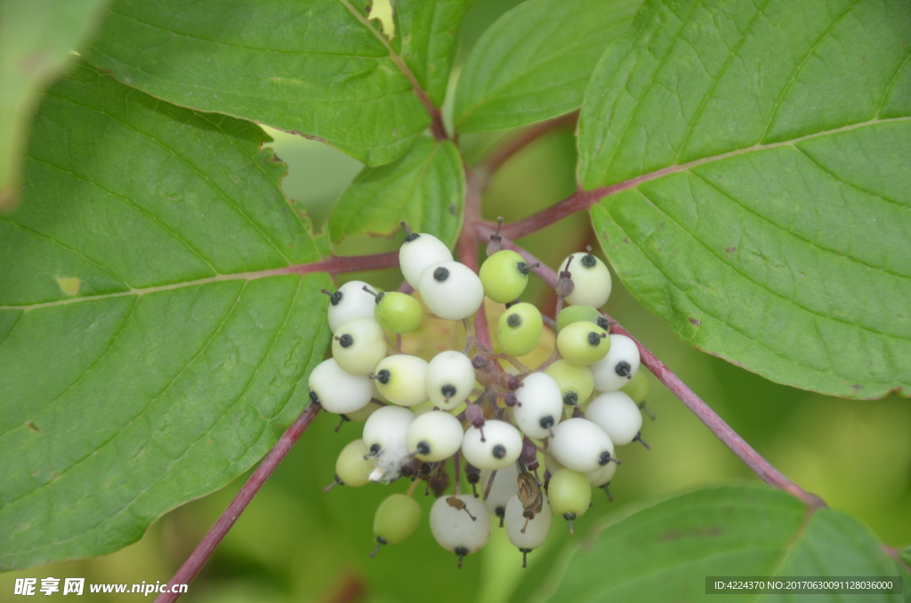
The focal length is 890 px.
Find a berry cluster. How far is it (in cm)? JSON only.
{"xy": [481, 397], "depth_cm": 10.6}
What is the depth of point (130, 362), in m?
0.116
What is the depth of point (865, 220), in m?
0.115
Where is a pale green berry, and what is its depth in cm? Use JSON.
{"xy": [580, 446], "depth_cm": 10.2}
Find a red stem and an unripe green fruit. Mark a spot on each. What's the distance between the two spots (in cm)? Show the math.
Red stem: pixel (685, 397), depth ≈ 11.1 cm
Unripe green fruit: pixel (583, 343), depth ≈ 10.0 cm
Gap across the image ≈ 1.6 cm
Depth gap = 11.1 - 10.0 = 1.1 cm
Total distance = √(gap across the image² + depth gap²) = √(1.6² + 1.1²) = 1.9 cm
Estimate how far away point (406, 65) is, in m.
0.129
